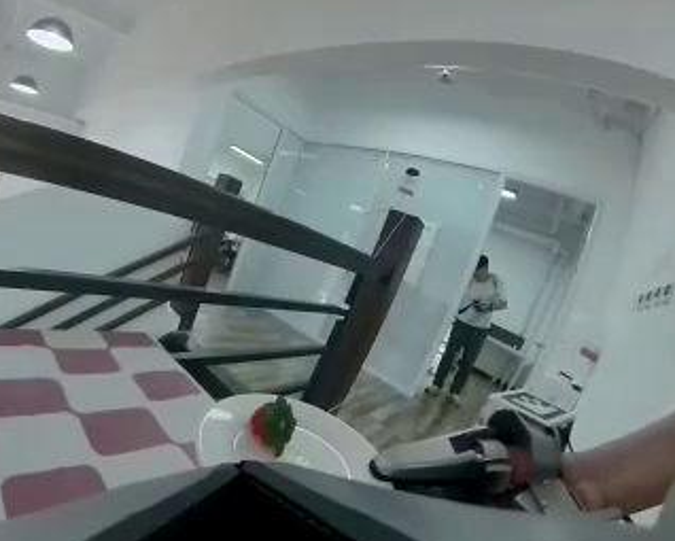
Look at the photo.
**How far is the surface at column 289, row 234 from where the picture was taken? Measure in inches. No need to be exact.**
around 35 inches

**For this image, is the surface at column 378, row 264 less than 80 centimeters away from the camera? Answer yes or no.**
no

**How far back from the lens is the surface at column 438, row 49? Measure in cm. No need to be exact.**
around 169 centimeters

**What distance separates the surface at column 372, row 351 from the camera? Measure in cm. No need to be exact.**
around 370 centimeters

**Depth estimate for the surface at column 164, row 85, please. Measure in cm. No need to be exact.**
around 309 centimeters

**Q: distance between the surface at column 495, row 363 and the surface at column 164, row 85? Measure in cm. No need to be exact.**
around 667 centimeters

